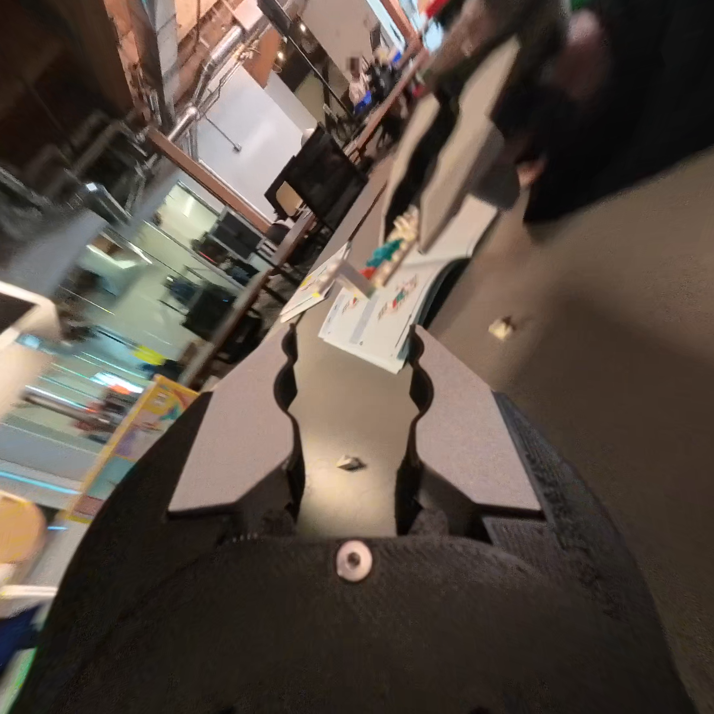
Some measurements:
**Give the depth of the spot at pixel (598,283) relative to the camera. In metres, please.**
0.164 m

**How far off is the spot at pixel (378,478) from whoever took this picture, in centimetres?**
20.7 cm

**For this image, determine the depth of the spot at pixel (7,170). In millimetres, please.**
2893 mm

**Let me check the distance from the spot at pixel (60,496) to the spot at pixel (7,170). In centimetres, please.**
374.1 cm

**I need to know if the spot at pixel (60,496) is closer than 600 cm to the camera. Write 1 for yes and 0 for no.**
1

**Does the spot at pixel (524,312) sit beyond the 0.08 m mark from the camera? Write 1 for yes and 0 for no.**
1

